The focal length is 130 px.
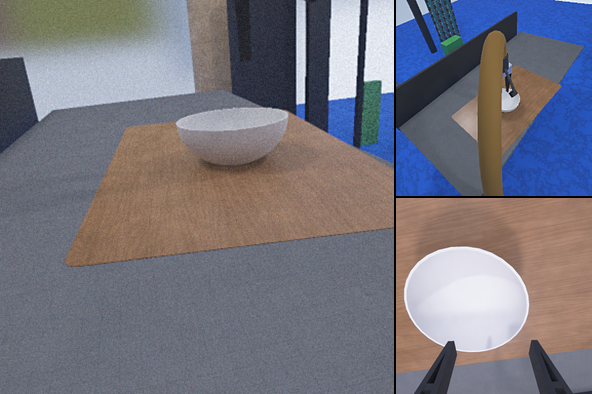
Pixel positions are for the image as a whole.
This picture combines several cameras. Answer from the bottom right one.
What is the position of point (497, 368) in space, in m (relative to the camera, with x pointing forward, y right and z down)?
(0.358, 0.010, 0.206)

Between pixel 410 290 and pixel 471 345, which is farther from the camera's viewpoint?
pixel 471 345

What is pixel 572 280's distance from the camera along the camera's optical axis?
0.234 metres

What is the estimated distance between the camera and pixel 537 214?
185mm

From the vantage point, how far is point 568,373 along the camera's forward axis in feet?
1.217

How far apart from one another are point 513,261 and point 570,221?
10.1 centimetres

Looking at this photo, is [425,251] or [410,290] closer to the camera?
[410,290]

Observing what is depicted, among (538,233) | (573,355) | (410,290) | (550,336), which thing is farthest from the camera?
(573,355)

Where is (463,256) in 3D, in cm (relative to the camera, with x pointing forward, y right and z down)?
(18.8, -4.6, -5.8)

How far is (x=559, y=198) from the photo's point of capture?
176mm

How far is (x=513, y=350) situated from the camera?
0.322 meters

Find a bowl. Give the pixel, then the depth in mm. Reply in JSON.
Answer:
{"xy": [466, 298], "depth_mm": 246}

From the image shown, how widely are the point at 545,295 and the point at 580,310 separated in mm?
88

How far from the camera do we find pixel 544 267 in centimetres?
22.1

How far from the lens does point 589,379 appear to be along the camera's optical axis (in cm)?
38.5

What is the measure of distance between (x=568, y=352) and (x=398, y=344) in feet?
1.399

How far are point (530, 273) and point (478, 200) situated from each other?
0.136m

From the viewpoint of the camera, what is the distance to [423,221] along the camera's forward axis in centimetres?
18.8
